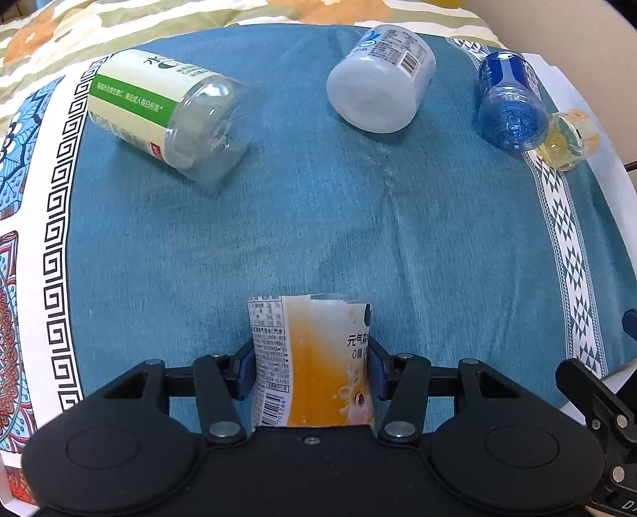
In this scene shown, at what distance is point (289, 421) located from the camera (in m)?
0.108

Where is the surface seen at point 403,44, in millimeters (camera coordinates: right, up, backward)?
(59, 152, -144)

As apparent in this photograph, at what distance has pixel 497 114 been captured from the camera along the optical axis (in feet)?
0.600

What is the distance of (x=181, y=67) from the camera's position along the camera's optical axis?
4.82 inches

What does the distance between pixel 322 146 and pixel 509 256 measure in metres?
0.164

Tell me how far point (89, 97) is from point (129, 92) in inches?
1.67

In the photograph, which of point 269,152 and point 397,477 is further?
point 269,152

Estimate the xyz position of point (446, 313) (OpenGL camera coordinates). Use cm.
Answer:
(8.8, -2.4, -18.1)

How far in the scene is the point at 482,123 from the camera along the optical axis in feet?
0.658

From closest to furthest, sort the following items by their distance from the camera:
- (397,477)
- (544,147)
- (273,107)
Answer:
(397,477) < (273,107) < (544,147)

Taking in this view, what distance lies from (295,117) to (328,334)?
15.8 cm

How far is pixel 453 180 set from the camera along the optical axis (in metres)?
0.198

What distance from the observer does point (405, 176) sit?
19.2 centimetres

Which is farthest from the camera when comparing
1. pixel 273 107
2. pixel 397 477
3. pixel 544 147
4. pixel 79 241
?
pixel 544 147

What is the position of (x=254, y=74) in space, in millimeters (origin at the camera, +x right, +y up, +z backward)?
(-46, 161, -194)

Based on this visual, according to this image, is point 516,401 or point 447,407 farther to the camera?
point 447,407

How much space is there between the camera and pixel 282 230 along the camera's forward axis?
6.91 inches

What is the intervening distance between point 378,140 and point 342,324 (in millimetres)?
146

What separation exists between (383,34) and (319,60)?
7.4 centimetres

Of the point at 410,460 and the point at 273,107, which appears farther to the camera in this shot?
the point at 273,107

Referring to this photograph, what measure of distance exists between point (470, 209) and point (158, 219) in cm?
21.8

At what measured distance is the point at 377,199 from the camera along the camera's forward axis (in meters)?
0.186

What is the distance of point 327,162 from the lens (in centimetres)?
18.7
